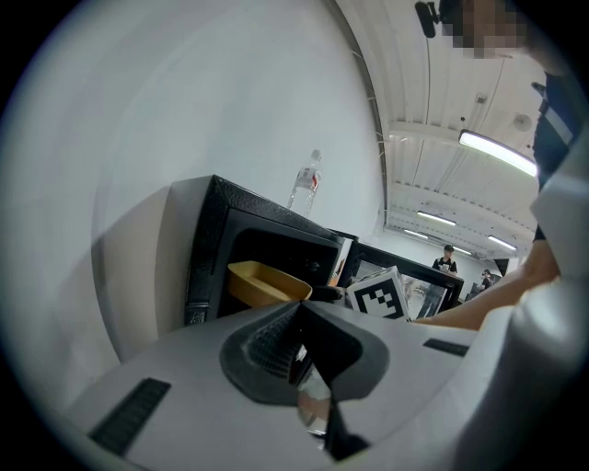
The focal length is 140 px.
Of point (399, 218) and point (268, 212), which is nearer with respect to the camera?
point (268, 212)

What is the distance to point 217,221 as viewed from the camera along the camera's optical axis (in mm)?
102

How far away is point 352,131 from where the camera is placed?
1031mm

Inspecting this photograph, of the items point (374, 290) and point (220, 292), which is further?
point (374, 290)

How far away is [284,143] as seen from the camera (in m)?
0.550

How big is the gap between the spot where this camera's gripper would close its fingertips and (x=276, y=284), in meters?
0.225

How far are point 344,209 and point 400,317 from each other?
131.3 centimetres

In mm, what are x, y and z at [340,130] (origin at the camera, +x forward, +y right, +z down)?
(866, 321, -773)

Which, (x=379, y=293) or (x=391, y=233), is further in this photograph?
(x=391, y=233)

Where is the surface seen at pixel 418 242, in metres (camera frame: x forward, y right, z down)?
(4.654, 5.011, 0.351)

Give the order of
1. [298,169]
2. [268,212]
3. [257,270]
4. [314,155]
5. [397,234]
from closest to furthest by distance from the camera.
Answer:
[268,212] → [257,270] → [314,155] → [298,169] → [397,234]

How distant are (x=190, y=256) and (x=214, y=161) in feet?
1.322

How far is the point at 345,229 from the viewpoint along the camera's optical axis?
154.2cm

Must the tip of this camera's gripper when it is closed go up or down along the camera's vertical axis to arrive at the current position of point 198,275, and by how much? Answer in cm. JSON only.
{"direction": "up", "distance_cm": 1.9}

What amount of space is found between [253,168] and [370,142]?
1.784 metres

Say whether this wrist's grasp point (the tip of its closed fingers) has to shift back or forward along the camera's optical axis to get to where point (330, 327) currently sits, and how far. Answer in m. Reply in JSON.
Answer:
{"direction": "back", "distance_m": 0.040}

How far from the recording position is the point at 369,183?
6.156 ft

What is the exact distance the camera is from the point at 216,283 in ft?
0.373

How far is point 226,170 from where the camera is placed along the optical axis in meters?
0.406

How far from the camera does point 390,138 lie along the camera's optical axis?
1649 millimetres

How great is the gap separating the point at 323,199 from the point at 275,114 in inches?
24.55

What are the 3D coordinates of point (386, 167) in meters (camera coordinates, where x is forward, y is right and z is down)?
(2.258, 1.741, -1.278)

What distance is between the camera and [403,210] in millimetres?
3822

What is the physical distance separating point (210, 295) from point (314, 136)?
84.7 cm

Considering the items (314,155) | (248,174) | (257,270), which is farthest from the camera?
(248,174)

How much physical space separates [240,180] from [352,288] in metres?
0.477

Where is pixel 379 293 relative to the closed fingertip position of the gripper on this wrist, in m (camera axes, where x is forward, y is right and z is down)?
(0.038, 0.093, 0.020)
